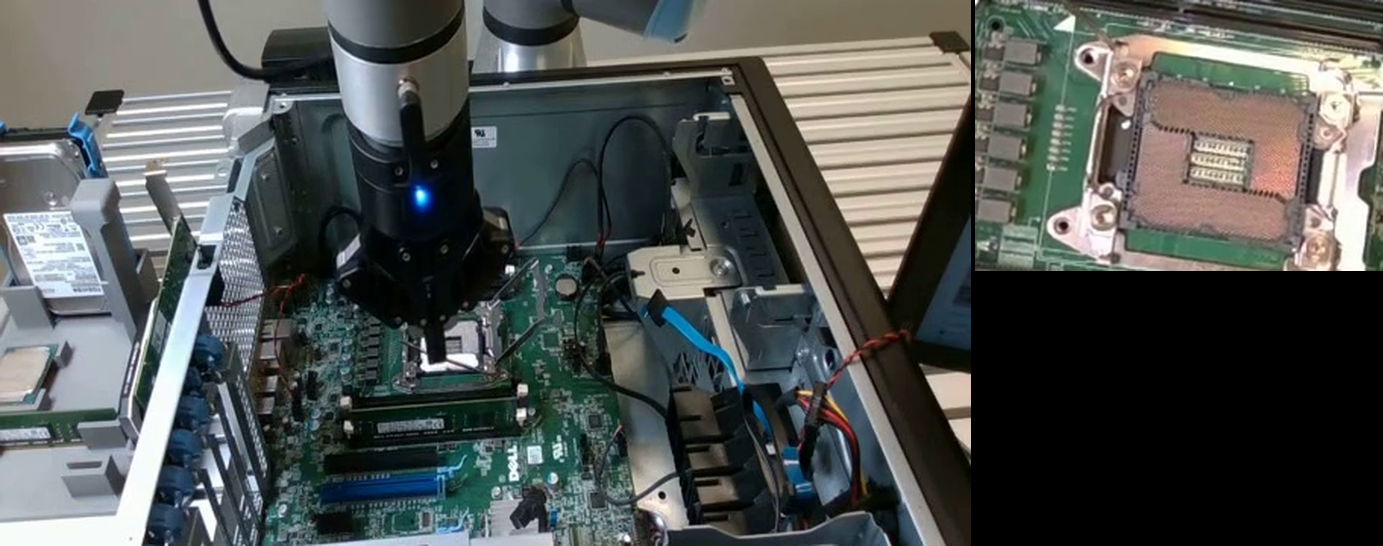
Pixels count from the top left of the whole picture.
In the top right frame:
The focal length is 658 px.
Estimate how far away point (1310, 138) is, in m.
0.216
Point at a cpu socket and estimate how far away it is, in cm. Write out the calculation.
Location: (1215, 147)
Edge pixels: (1092, 145), (1356, 183)
Apparent size = √((1356 − 1092)² + (183 − 145)²) = 267 px
Physical size ≈ 8.5 cm
Distance from the camera = focal length × physical size ÷ apparent size = 658 × 8.5 ÷ 267 = 20.9 cm
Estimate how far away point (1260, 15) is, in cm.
21.9
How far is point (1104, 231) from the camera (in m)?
0.210
